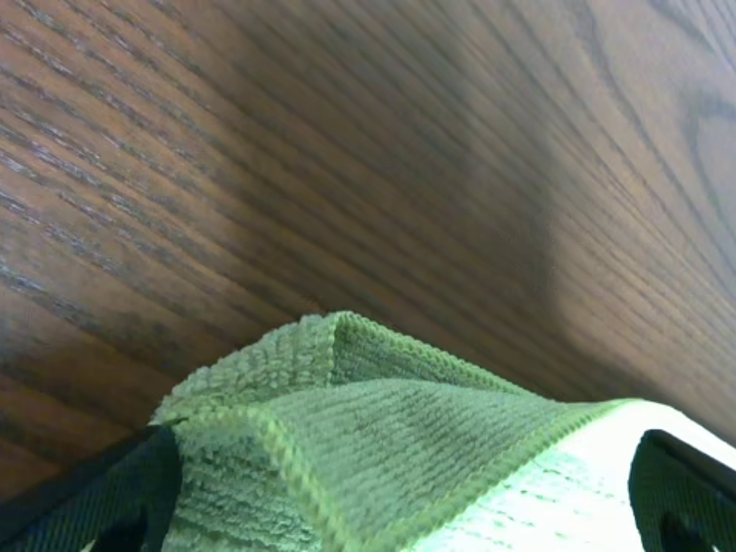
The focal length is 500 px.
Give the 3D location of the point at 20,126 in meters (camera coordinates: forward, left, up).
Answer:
(0.094, 0.063, 0.027)

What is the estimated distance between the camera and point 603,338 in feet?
0.57

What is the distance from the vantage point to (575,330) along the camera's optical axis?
0.17 metres

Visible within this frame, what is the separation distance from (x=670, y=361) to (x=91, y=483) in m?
0.20

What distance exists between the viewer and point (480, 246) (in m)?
0.15

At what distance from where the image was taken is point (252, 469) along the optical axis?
101mm

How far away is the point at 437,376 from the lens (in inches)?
5.30

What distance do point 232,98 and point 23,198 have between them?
45 millimetres

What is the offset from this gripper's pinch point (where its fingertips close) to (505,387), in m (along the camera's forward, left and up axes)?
(0.053, -0.036, 0.000)

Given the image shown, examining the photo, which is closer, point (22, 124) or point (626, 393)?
point (22, 124)

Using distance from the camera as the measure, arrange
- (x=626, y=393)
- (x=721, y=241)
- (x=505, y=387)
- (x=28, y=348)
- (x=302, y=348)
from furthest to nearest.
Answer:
(x=721, y=241)
(x=626, y=393)
(x=505, y=387)
(x=302, y=348)
(x=28, y=348)

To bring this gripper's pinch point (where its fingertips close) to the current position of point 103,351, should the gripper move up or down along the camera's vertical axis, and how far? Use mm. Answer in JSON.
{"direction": "up", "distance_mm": 19}

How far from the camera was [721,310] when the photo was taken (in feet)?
0.71

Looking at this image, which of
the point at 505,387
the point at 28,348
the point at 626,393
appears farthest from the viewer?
the point at 626,393

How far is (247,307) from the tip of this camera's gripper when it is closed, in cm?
4.5

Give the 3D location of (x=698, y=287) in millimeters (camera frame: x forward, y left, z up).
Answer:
(207, -144, -5)

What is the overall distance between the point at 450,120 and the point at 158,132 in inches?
3.05

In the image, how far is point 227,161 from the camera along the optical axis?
0.365ft

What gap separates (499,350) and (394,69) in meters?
0.09

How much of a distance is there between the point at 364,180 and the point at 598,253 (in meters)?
0.10

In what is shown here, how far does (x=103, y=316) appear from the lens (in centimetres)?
9.9

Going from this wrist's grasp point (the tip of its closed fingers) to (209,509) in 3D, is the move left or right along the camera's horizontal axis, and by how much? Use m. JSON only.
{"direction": "left", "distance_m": 0.037}

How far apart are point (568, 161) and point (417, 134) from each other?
0.06 meters

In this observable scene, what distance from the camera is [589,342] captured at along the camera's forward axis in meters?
0.17

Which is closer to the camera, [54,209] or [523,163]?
[54,209]

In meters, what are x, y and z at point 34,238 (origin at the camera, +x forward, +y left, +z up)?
(0.094, 0.061, 0.007)
